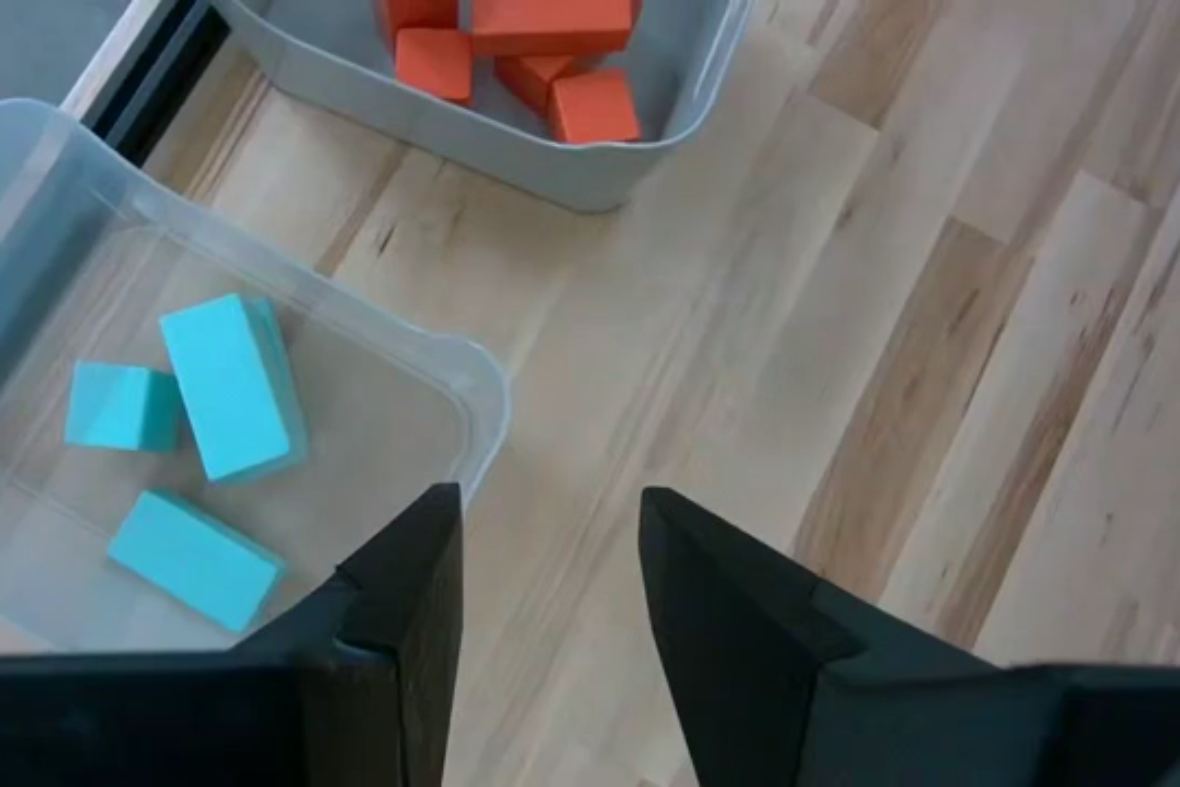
From the image, the width of the light blue block at pixel 180,547 is estimated at 1.3 inches.
The direct distance between the light blue block at pixel 180,547 and the orange cube at pixel 593,116 works out to 9.0 inches.
The longest side of the light blue block at pixel 180,547 is approximately 2.3 inches.
